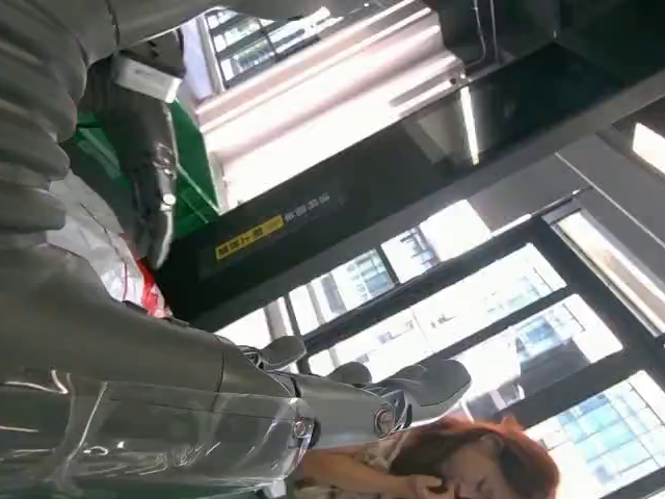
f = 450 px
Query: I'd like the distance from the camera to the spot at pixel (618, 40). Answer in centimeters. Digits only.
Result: 48.8
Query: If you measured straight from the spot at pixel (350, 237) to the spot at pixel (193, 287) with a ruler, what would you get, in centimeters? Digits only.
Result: 19.3
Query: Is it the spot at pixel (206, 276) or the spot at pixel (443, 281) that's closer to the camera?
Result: spot at pixel (206, 276)
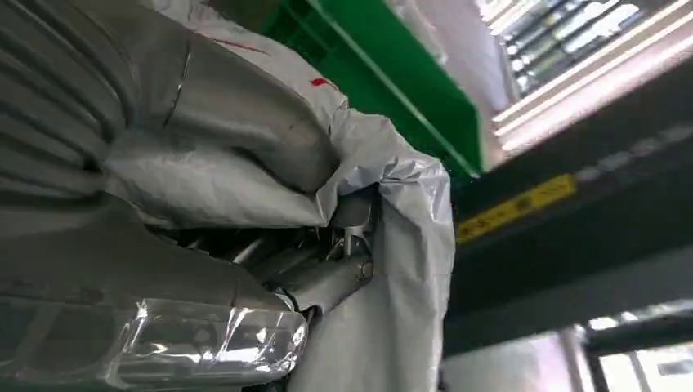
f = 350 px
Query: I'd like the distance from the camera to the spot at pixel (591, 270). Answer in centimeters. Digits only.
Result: 17.5
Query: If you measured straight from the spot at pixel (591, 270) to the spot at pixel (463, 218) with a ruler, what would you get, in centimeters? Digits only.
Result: 11.0
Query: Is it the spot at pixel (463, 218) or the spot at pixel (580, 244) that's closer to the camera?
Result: spot at pixel (580, 244)
